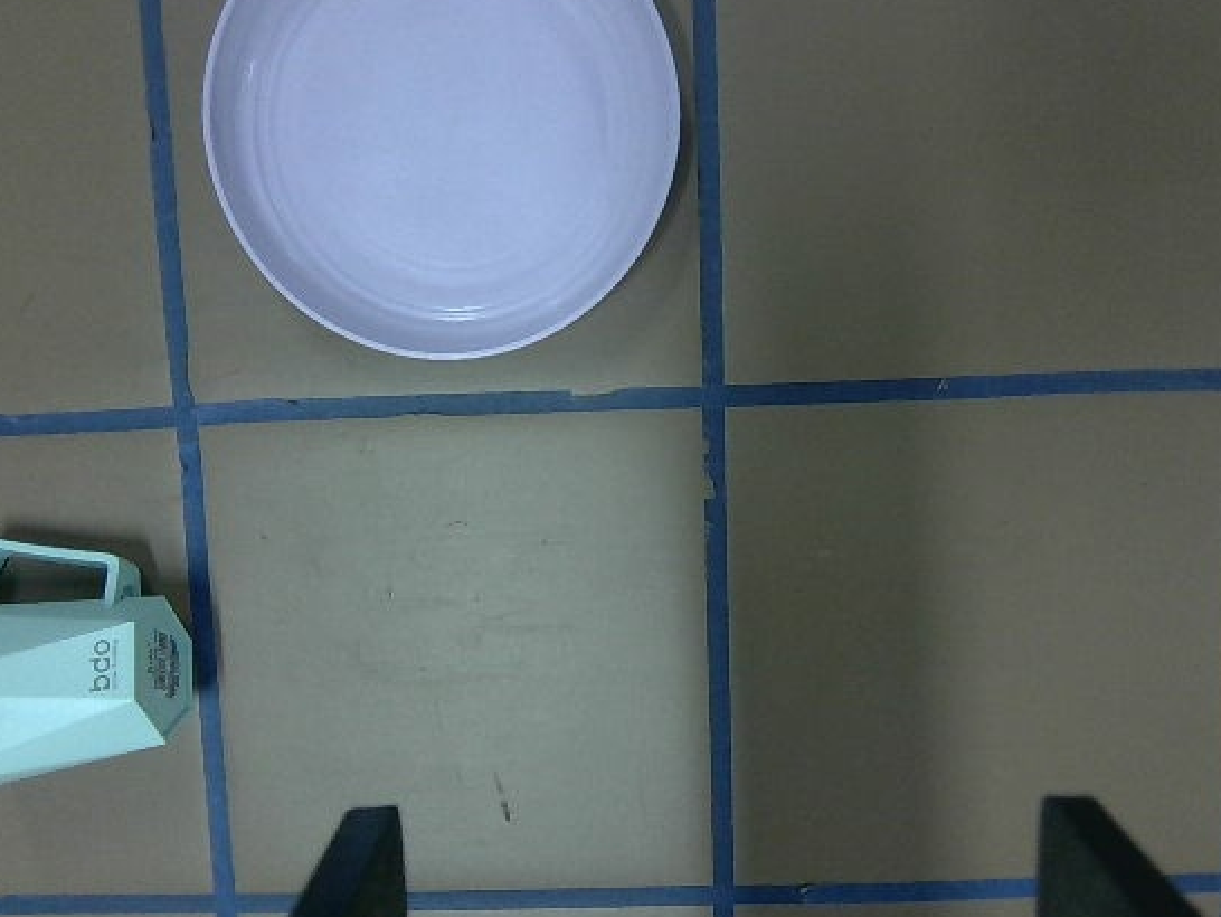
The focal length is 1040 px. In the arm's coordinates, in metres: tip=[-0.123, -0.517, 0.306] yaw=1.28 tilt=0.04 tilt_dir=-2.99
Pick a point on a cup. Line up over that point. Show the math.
Cup: pixel (48, 689)
Going straight down, the gripper lands at: (679, 526)
Gap right in the image ~ -0.259 m
Gap up in the image ~ -0.052 m
Image right, in the arm's axes = (cos(yaw), sin(yaw)) = (cos(1.28), sin(1.28)) = (0.287, 0.958)
Image up, in the arm's axes = (-sin(yaw), cos(yaw)) = (-0.958, 0.287)
Move = gap right * image right + gap up * image up = -0.259 * (0.287, 0.958) + (-0.052) * (-0.958, 0.287) = (-0.025, -0.263) m
Target = tip + move = (-0.123, -0.517) + (-0.025, -0.263) = (-0.148, -0.780) m
Length of the move = sqrt((-0.025)**2 + (-0.263)**2) = 0.264 m
Already lined up (within 0.02 m)? 0.264 >= 0.02, so no
